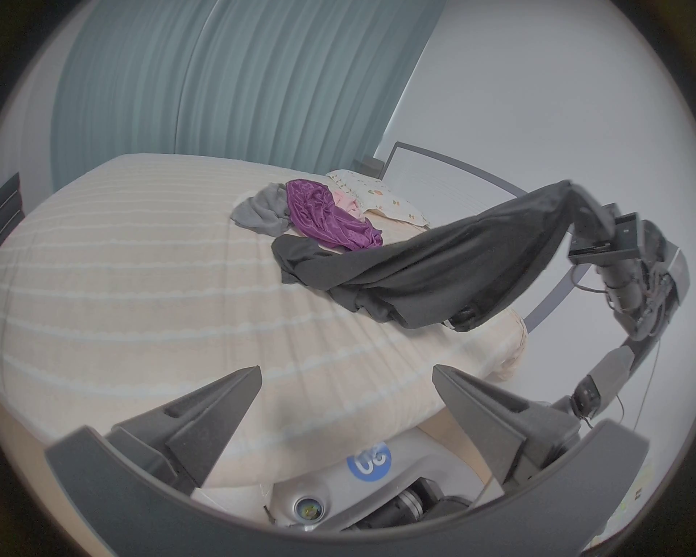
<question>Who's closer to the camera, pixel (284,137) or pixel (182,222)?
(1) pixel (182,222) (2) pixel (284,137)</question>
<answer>(1) pixel (182,222)</answer>
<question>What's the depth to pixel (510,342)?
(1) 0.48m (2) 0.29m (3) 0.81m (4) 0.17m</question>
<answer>(1) 0.48m</answer>
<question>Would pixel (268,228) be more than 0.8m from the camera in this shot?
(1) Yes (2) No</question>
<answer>(2) No</answer>
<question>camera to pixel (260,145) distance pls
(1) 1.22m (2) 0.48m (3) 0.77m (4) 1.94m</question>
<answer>(1) 1.22m</answer>
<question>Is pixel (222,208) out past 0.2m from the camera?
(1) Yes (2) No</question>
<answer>(1) Yes</answer>
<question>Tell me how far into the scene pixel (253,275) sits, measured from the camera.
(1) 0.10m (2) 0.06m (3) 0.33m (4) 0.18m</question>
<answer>(3) 0.33m</answer>
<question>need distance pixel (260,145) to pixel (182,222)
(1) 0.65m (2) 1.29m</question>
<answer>(2) 1.29m</answer>
